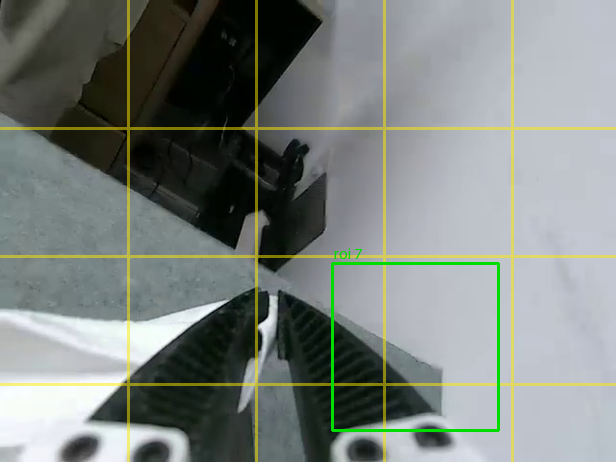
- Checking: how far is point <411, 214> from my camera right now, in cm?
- 92.5 cm
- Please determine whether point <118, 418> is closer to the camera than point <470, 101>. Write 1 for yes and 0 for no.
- 1
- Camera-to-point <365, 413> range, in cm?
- 8.4 cm
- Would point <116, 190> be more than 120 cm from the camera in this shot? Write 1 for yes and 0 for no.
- 0
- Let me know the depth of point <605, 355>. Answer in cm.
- 49.0 cm
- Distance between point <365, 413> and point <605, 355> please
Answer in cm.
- 53.4 cm
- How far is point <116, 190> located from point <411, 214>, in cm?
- 61.4 cm
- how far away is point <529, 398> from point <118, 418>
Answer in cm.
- 58.7 cm
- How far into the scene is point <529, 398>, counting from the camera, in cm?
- 54.1 cm
